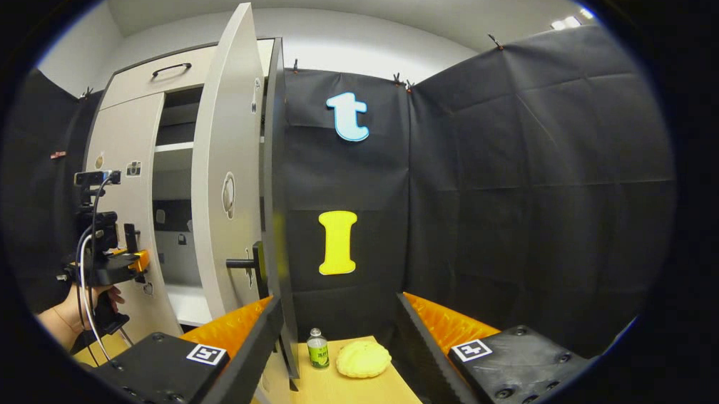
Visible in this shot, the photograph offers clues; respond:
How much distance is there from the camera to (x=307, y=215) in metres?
0.843

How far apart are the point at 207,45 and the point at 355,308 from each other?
3.811 ft

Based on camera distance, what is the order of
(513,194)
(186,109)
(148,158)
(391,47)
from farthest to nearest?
(391,47) → (513,194) → (186,109) → (148,158)

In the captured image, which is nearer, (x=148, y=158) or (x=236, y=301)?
(x=236, y=301)

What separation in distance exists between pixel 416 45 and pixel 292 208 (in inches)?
63.81

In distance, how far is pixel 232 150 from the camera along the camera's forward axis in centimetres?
20.4

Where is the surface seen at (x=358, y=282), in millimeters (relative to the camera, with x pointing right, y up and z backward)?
(2, -385, -916)

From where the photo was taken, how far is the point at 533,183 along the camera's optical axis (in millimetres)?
545

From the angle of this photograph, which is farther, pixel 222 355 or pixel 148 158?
pixel 148 158

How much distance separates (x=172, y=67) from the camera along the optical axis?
0.946 feet

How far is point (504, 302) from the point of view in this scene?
0.583 meters

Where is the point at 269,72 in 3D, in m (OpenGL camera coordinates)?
(-0.167, 0.287, -0.355)

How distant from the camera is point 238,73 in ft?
0.620

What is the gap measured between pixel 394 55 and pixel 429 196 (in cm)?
106.0

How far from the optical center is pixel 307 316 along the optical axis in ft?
2.752

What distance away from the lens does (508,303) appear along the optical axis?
0.571m

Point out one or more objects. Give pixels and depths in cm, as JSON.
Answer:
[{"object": "yellow bun", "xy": [363, 358], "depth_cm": 49.9}, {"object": "small bottle", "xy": [317, 350], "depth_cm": 54.6}]

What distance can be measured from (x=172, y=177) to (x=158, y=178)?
0.055 meters
